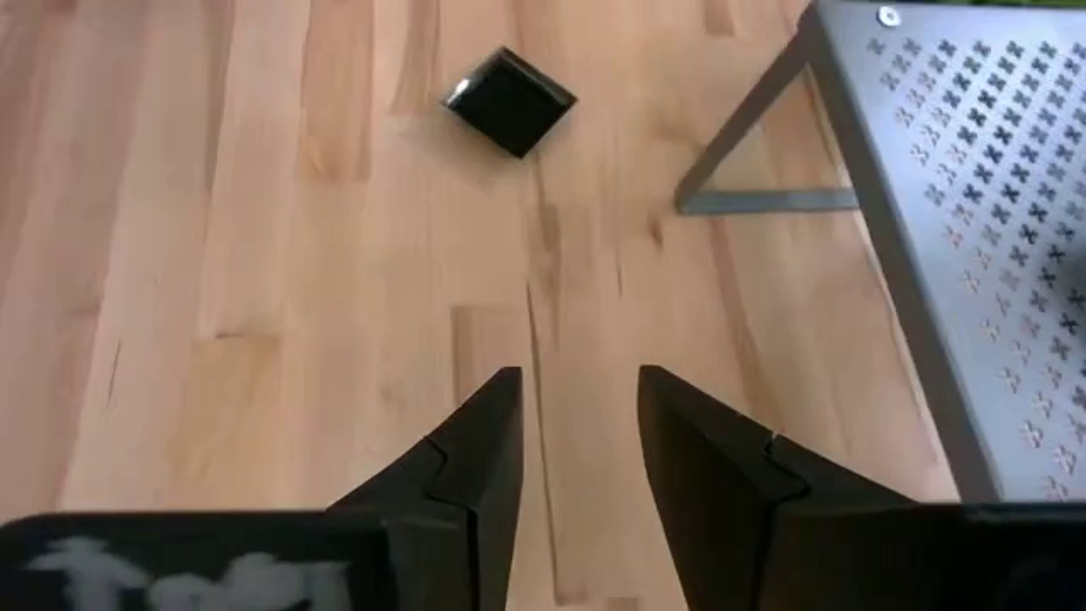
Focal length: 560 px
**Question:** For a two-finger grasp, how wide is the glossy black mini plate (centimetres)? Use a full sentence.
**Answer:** The real width of the glossy black mini plate is roughly 6.1 centimeters.

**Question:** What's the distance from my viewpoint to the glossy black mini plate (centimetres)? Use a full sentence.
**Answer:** The photo places the glossy black mini plate at a depth of 34.5 centimeters.

